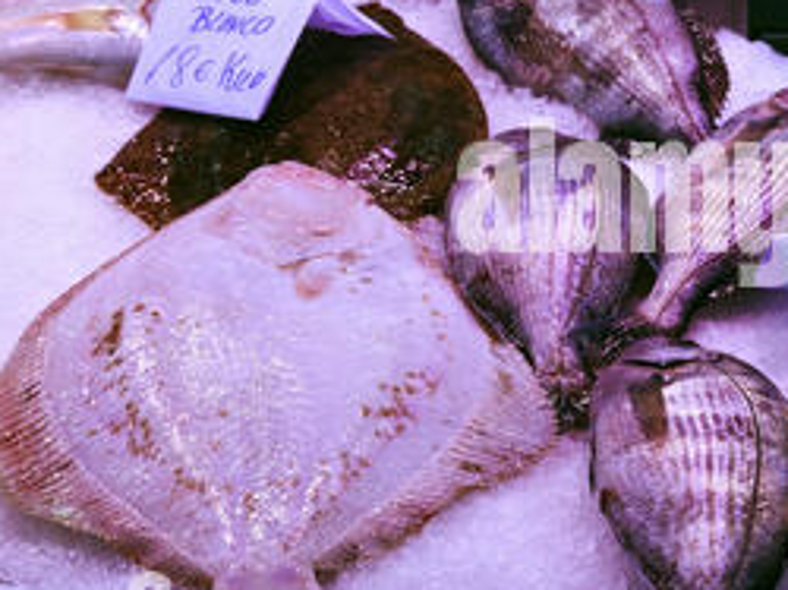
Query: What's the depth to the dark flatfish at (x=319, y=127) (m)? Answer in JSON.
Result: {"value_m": 1.54}
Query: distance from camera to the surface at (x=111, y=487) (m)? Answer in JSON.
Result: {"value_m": 1.18}
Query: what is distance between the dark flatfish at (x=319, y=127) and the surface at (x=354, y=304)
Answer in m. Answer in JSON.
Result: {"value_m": 0.30}
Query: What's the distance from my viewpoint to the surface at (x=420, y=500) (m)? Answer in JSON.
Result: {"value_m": 1.19}
